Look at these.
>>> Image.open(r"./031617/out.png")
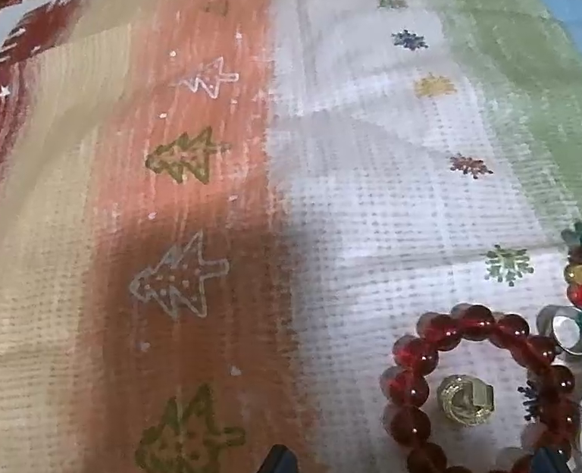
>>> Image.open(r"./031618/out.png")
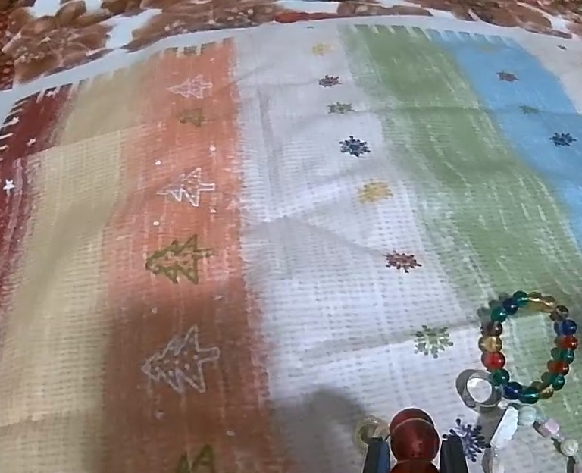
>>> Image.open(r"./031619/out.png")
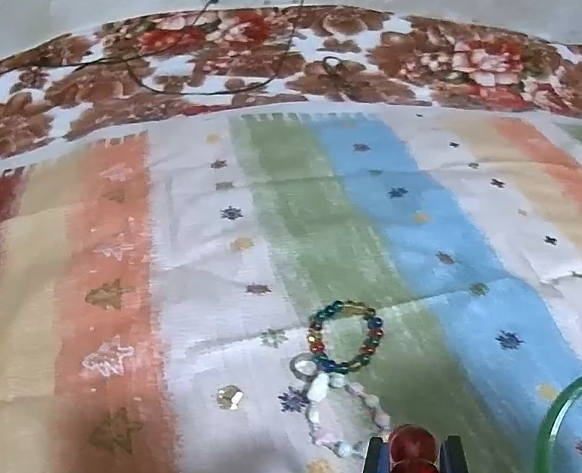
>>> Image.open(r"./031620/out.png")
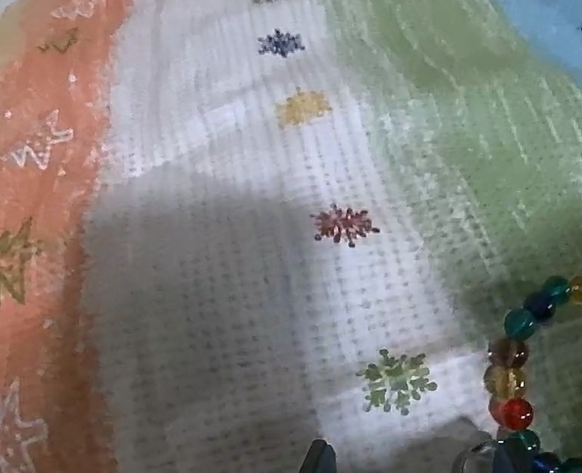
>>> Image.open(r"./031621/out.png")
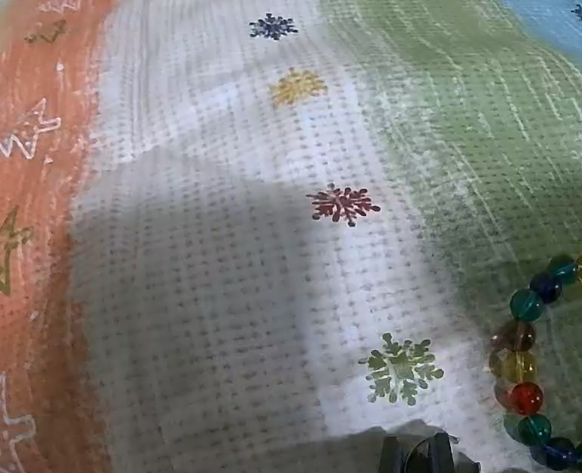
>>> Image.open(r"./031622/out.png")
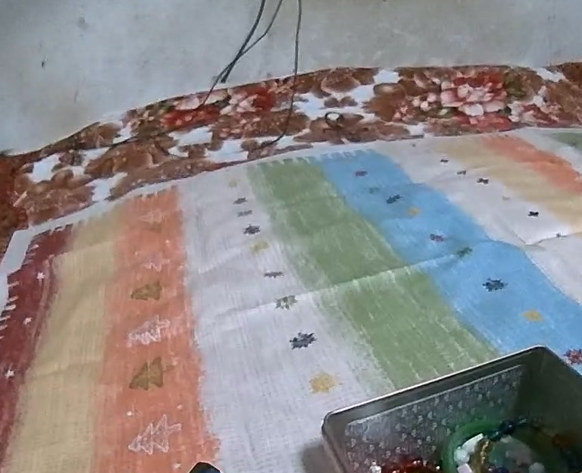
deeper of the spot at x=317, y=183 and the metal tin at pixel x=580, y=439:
the spot at x=317, y=183
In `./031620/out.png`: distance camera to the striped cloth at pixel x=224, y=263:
15.3 cm
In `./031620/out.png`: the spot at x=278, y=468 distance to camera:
11.7 cm
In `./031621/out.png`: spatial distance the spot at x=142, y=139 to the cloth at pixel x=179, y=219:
4.7 cm
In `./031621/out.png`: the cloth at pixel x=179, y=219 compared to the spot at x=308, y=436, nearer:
the spot at x=308, y=436
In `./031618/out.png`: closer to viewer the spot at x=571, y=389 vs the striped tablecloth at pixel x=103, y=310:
the spot at x=571, y=389
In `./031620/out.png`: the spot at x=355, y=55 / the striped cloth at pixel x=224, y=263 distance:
12.3 cm
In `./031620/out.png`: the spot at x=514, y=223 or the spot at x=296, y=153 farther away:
the spot at x=296, y=153
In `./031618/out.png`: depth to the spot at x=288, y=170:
33.6 cm
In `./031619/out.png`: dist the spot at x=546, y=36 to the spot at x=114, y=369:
132.0 cm
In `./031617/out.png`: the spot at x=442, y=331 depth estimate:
16.0 cm
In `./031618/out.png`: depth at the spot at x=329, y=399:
21.6 cm
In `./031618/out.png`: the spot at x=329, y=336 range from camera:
24.0 cm
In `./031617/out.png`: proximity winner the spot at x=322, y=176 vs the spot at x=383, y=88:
the spot at x=322, y=176
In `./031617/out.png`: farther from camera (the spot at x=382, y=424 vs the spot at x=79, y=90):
the spot at x=79, y=90
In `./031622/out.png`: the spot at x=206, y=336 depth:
40.0 cm
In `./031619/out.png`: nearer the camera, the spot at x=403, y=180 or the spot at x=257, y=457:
the spot at x=257, y=457
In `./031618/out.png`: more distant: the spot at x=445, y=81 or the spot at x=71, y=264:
the spot at x=445, y=81
